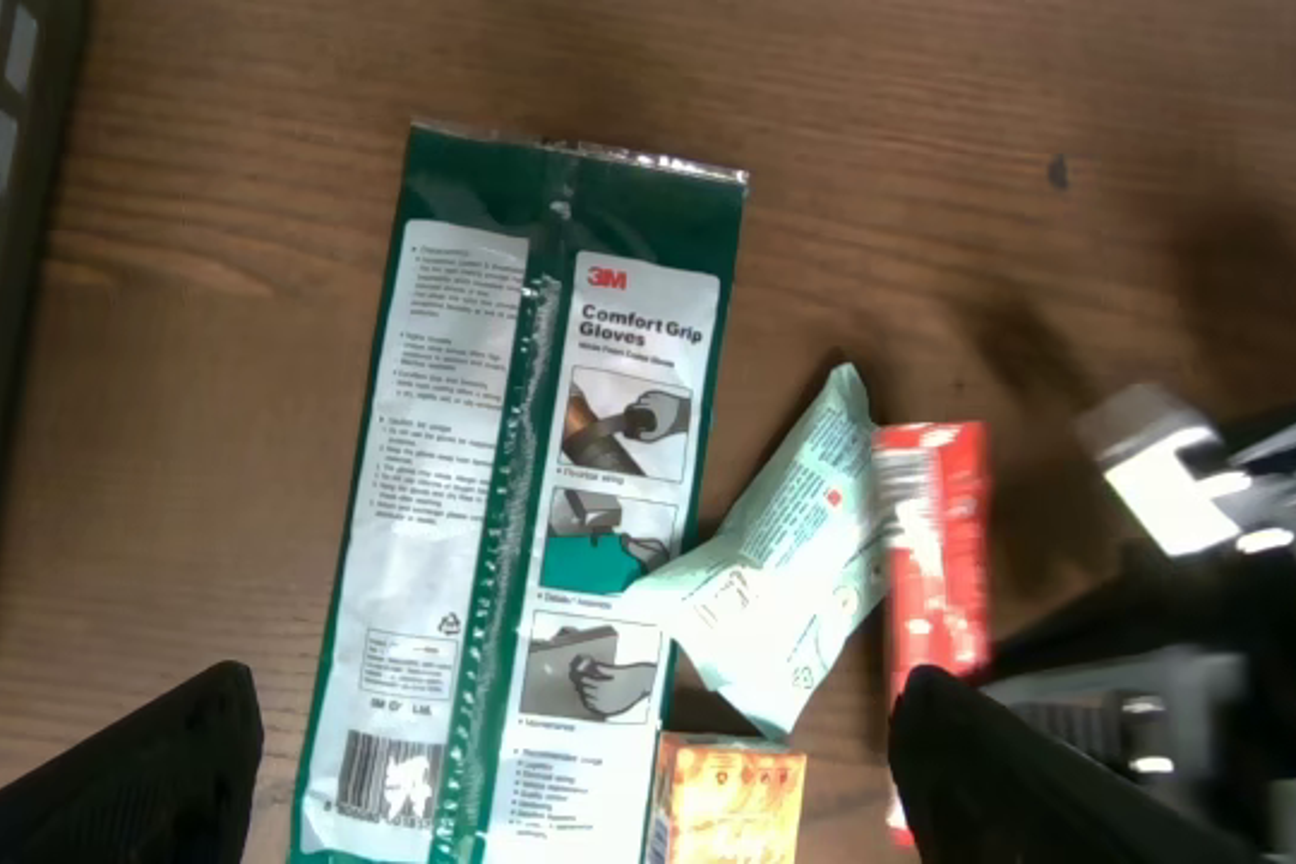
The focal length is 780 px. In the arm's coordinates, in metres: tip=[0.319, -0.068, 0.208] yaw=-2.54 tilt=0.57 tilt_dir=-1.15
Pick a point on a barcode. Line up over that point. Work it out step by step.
Barcode: pixel (385, 793)
Going straight down, the gripper lands at: (506, 577)
Offset right in the image ≈ -0.042 m
Offset up in the image ≈ -0.077 m
Image right, in the arm's axes = (cos(yaw), sin(yaw)) = (cos(-2.54), sin(-2.54)) = (-0.824, -0.566)
Image up, in the arm's axes = (-sin(yaw), cos(yaw)) = (0.566, -0.824)
Move = offset right × image right + offset up × image up = -0.042 × (-0.824, -0.566) + (-0.077) × (0.566, -0.824) = (-0.009, 0.087) m
New position = tip + move = (0.319, -0.068) + (-0.009, 0.087) = (0.310, 0.019) m
Length of the move = √((-0.009)² + 0.087²) = 0.087 m
Lined up to begin with (within 0.02 m)? 0.087 ≥ 0.02, so no
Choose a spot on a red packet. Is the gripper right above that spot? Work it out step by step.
Red packet: pixel (930, 454)
Going straight down, the gripper lands at: (506, 577)
Offset right in the image ≈ 0.151 m
Offset up in the image ≈ 0.047 m
Image right, in the arm's axes = (cos(yaw), sin(yaw)) = (cos(-2.54), sin(-2.54)) = (-0.824, -0.566)
Image up, in the arm's axes = (-sin(yaw), cos(yaw)) = (0.566, -0.824)
Move = offset right × image right + offset up × image up = 0.151 × (-0.824, -0.566) + 0.047 × (0.566, -0.824) = (-0.098, -0.124) m
New position = tip + move = (0.319, -0.068) + (-0.098, -0.124) = (0.221, -0.192) m
Length of the move = √((-0.098)² + (-0.124)²) = 0.158 m
Lined up (within 0.02 m)? 0.158 ≥ 0.02, so no
